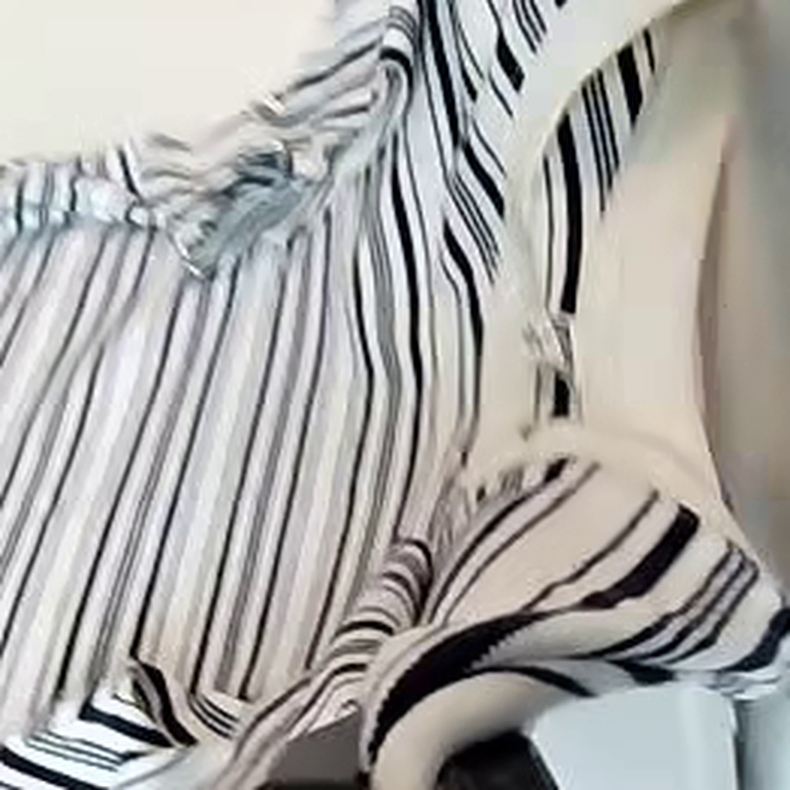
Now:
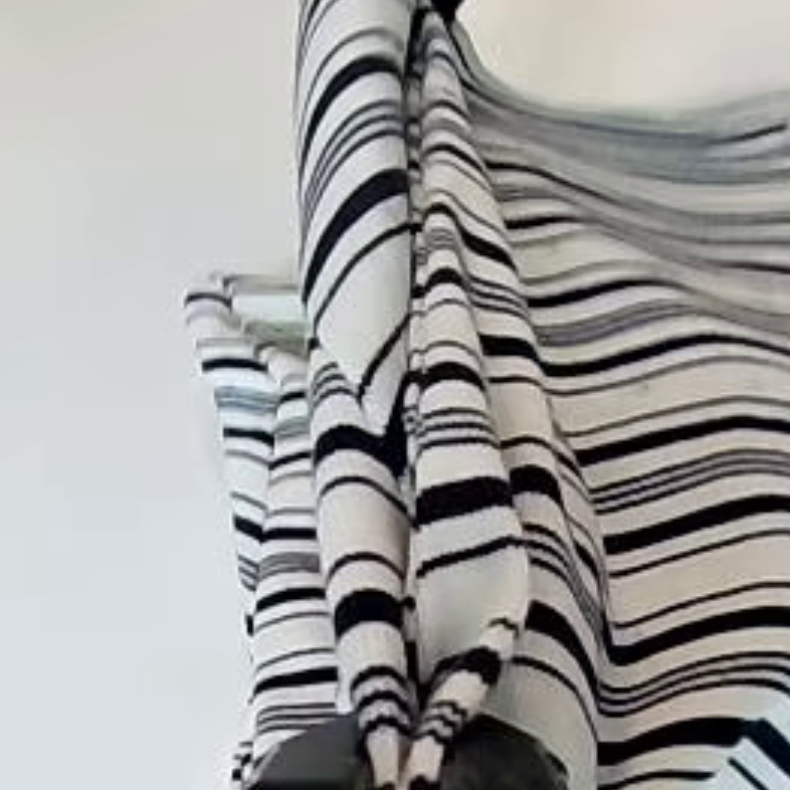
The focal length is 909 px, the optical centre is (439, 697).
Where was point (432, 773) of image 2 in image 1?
on the gripper
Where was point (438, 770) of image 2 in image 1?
on the gripper
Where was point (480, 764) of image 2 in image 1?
on the gripper
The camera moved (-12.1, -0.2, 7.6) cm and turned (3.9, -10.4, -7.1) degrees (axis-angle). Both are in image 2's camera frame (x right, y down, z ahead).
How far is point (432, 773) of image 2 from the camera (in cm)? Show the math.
In image 1: it moves with the camera, so can't triangulate
Depth ≈ 7.9 cm
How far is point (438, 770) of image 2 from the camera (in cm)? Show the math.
In image 1: it moves with the camera, so can't triangulate
Depth ≈ 7.9 cm
